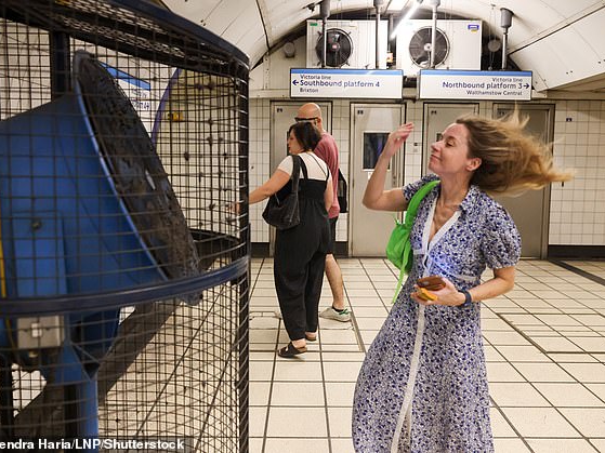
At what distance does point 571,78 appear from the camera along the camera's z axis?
660 centimetres

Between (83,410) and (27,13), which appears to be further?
(83,410)

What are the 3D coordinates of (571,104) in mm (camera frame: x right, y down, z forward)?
(3619, -1642, 7778)

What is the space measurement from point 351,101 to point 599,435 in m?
5.60

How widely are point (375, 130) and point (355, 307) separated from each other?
3.29m

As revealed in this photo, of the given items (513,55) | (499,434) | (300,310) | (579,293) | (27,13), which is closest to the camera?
(27,13)

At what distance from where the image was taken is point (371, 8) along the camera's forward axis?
7538 millimetres

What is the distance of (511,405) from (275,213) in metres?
1.73

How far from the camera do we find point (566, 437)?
2825mm

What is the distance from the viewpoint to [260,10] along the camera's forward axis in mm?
5559

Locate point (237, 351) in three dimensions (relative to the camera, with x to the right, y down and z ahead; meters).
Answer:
(-0.17, 0.34, 1.56)

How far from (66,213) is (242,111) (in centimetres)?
56

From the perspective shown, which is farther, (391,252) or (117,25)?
(391,252)

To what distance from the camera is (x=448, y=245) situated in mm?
1862

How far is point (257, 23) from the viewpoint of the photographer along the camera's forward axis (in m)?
5.88

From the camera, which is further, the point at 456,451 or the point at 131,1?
the point at 456,451

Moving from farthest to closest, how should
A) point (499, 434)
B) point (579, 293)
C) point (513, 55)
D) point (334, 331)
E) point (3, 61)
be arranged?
point (513, 55)
point (579, 293)
point (334, 331)
point (499, 434)
point (3, 61)

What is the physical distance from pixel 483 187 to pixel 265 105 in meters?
6.11

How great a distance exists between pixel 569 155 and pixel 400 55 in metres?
2.76

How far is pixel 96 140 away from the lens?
102 cm

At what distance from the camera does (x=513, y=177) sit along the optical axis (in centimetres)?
189

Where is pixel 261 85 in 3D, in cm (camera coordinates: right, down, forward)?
(-54, -185, 763)

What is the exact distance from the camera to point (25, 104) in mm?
2665
